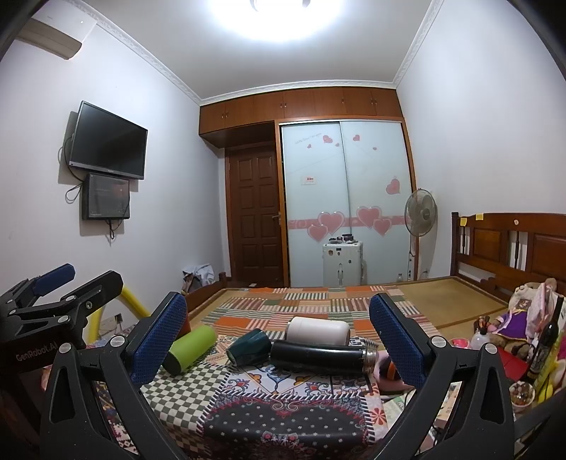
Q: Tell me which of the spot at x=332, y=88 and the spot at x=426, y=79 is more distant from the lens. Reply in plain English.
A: Comparing the spot at x=426, y=79 and the spot at x=332, y=88, the more distant object is the spot at x=332, y=88.
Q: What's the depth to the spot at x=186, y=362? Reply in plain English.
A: The camera's distance to the spot at x=186, y=362 comes out to 0.37m.
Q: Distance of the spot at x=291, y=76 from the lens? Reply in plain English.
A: The spot at x=291, y=76 has a depth from the camera of 2.02m.
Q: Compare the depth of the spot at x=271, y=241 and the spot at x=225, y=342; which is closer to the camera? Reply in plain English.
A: From the camera's viewpoint, the closer of the spot at x=271, y=241 and the spot at x=225, y=342 is the spot at x=225, y=342.
